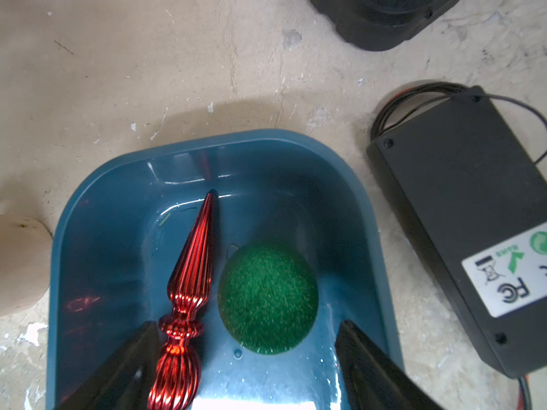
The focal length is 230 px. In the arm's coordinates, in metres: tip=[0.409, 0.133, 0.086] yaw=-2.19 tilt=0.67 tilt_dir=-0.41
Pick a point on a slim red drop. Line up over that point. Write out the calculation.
Slim red drop: at (176, 386)
Spot straight below the gripper: (254, 321)
Gap right in the image ≈ -0.050 m
Gap up in the image ≈ -0.042 m
Image right, in the arm's axes = (cos(yaw), sin(yaw)) = (cos(-2.19), sin(-2.19)) = (-0.580, -0.814)
Image up, in the arm's axes = (-sin(yaw), cos(yaw)) = (0.814, -0.580)
Move = gap right × image right + gap up × image up = -0.050 × (-0.580, -0.814) + (-0.042) × (0.814, -0.580) = (-0.005, 0.065) m
Target = tip + move = (0.409, 0.133) + (-0.005, 0.065) = (0.404, 0.198) m
Distance to move = √((-0.005)² + 0.065²) = 0.065 m
Already lined up (within 0.02 m)? 0.065 ≥ 0.02, so no
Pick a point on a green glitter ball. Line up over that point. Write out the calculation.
Green glitter ball: at (267, 289)
Spot straight below the gripper: (254, 321)
Gap right in the image ≈ 0.007 m
Gap up in the image ≈ 0.014 m
Image right, in the arm's axes = (cos(yaw), sin(yaw)) = (cos(-2.19), sin(-2.19)) = (-0.580, -0.814)
Image up, in the arm's axes = (-sin(yaw), cos(yaw)) = (0.814, -0.580)
Move = gap right × image right + gap up × image up = 0.007 × (-0.580, -0.814) + 0.014 × (0.814, -0.580) = (0.007, -0.014) m
Target = tip + move = (0.409, 0.133) + (0.007, -0.014) = (0.416, 0.119) m
Distance to move = √(0.007² + (-0.014)²) = 0.016 m
Already lined up (within 0.02 m)? 0.016 < 0.02, so yes
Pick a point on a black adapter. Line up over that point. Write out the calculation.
Black adapter: at (488, 224)
Spot straight below the gripper: (254, 321)
Gap right in the image ≈ 0.128 m
Gap up in the image ≈ 0.046 m
Image right, in the arm's axes = (cos(yaw), sin(yaw)) = (cos(-2.19), sin(-2.19)) = (-0.580, -0.814)
Image up, in the arm's axes = (-sin(yaw), cos(yaw)) = (0.814, -0.580)
Move = gap right × image right + gap up × image up = 0.128 × (-0.580, -0.814) + 0.046 × (0.814, -0.580) = (-0.037, -0.131) m
Target = tip + move = (0.409, 0.133) + (-0.037, -0.131) = (0.372, 0.002) m
Distance to move = √((-0.037)² + (-0.131)²) = 0.136 m
Already lined up (within 0.02 m)? 0.136 ≥ 0.02, so no
